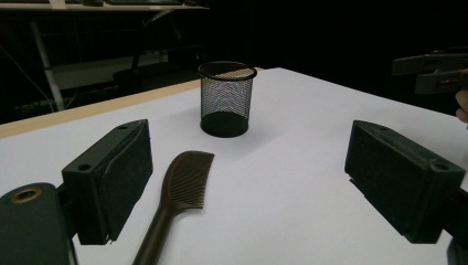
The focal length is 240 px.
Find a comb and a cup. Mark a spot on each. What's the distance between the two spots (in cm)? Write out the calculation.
Comb: at (184, 183), depth ≈ 28.0 cm
Cup: at (220, 96), depth ≈ 35.1 cm
Gap across the image ≈ 11.9 cm
Depth gap = 35.1 - 28.0 = 7.1 cm
Straight-line distance = √(gap across the image² + depth gap²) = √(11.9² + 7.1²) = 13.9 cm
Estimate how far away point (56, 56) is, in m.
1.454
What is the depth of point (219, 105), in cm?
35.9
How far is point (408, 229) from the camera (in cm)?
7.4
